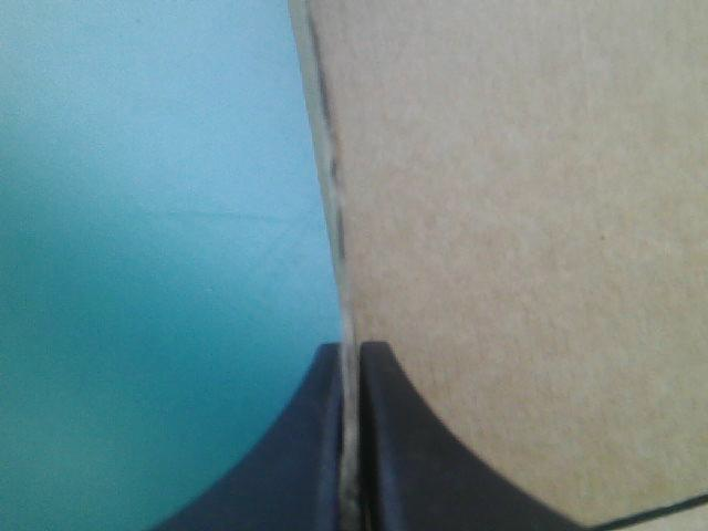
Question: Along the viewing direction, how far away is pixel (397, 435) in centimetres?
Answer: Close to 8.0 cm.

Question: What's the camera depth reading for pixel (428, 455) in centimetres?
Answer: 7.5 cm or so.

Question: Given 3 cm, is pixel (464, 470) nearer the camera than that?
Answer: No

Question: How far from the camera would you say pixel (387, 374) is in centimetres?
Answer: Its depth is about 9.9 cm.

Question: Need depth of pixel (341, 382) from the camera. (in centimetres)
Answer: It's roughly 9.8 cm from the lens.

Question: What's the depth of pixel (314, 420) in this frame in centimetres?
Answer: Roughly 8.5 cm.

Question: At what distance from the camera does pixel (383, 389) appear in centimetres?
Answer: That's 9.3 cm.

